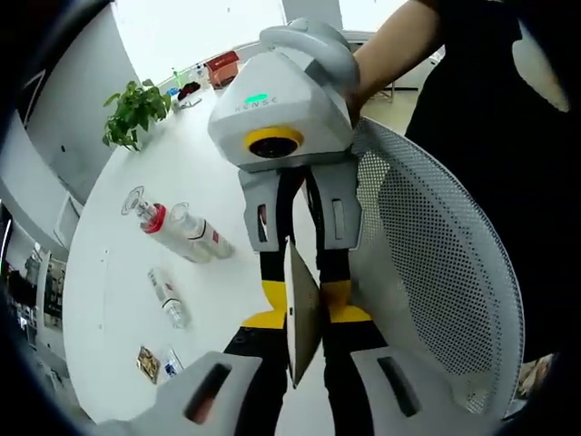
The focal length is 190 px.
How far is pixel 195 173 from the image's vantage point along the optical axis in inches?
17.17

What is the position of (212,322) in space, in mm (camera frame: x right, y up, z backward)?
(-125, -158, -242)

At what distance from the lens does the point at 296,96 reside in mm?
64

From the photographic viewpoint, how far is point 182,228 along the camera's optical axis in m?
0.208

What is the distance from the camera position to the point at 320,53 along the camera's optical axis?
6.3cm

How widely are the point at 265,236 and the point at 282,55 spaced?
118 mm

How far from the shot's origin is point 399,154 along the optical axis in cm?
16.6

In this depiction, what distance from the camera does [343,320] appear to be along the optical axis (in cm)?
8.3

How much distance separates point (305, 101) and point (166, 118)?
3.917 feet

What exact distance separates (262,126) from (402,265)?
23.3 cm

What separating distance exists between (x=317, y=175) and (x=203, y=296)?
26.4cm

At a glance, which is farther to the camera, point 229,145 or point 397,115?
point 397,115

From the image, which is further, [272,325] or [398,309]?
[398,309]

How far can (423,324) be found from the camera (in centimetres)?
16.6

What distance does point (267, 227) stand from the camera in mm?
137

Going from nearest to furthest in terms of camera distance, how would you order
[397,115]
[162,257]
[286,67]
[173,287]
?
[286,67]
[173,287]
[162,257]
[397,115]

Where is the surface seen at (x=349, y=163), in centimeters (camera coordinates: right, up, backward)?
(3.6, 3.6, -12.0)

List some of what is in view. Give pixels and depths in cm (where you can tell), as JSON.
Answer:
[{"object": "red box", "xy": [221, 68], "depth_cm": 78.6}, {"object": "white table", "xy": [118, 272]}, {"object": "potted plant", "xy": [136, 109]}, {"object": "clear bottle", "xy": [201, 236]}, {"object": "small bottle", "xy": [169, 298], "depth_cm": 24.3}, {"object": "red-collared bottle", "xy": [152, 221], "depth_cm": 19.2}]
